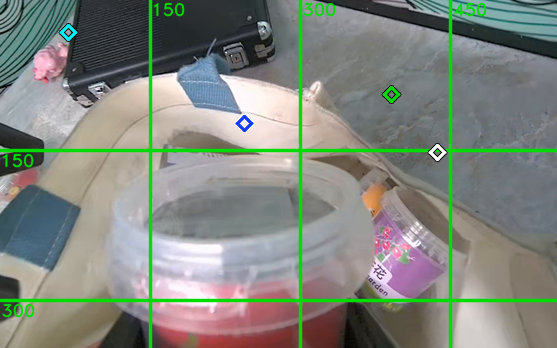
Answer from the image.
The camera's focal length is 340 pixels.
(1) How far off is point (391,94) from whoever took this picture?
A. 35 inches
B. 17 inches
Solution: B
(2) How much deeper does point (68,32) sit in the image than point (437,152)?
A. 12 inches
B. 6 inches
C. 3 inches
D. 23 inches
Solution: B
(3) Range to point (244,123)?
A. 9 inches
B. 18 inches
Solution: A
